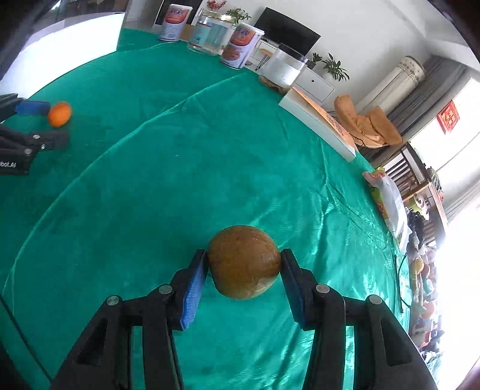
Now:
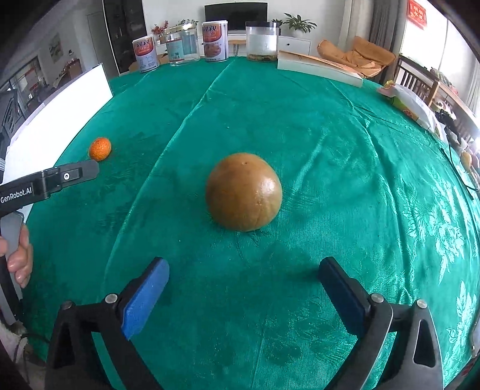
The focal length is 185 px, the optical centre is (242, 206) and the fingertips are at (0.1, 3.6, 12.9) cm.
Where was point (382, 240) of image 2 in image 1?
[266, 343]
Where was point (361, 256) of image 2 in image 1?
[234, 350]
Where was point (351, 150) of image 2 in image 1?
[289, 238]
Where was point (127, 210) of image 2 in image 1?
[48, 204]
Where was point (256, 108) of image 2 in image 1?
[221, 145]
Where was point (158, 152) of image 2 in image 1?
[99, 152]
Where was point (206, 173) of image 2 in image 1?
[124, 205]
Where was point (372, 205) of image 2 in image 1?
[274, 308]
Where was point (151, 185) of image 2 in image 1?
[75, 189]
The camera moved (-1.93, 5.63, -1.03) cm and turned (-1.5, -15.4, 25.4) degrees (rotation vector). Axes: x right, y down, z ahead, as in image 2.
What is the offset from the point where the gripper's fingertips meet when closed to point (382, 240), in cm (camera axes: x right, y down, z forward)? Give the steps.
Same point in image 1: (266, 343)
Lens distortion: too large to triangulate
Depth: about 11.8 cm
Right of the camera: about 11.5 cm
Down from the camera: about 2.8 cm
Offset = (right, down, depth) - fingertips = (11.5, 2.8, 11.8) - (0.1, 3.6, 12.9) = (11.4, -0.8, -1.1) cm
Would the fingertips close on that exact spot? no
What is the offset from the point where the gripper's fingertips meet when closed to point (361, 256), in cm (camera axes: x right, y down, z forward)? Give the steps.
Same point in image 1: (234, 350)
Lens distortion: too large to triangulate
Depth: about 11.3 cm
Right of the camera: about 8.8 cm
Down from the camera: about 3.7 cm
Offset = (right, down, depth) - fingertips = (8.8, 3.7, 11.3) - (0.1, 3.6, 12.9) = (8.7, 0.1, -1.6) cm
Would the fingertips close on that exact spot? no
